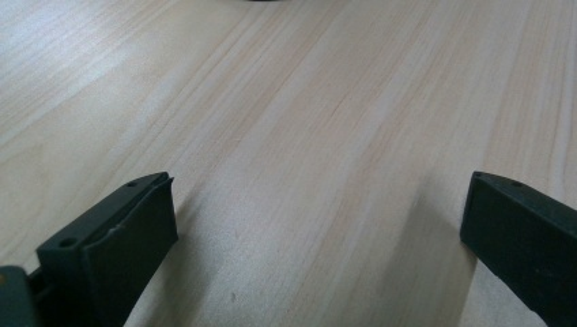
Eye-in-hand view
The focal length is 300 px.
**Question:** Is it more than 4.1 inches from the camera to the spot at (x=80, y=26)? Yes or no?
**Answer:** Yes

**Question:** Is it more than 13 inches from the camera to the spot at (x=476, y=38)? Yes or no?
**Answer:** No

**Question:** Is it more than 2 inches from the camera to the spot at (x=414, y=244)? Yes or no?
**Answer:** Yes

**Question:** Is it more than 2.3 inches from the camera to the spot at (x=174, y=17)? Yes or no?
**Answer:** Yes

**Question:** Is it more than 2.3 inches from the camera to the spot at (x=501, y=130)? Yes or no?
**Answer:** Yes

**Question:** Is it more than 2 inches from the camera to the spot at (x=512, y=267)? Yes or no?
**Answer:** Yes

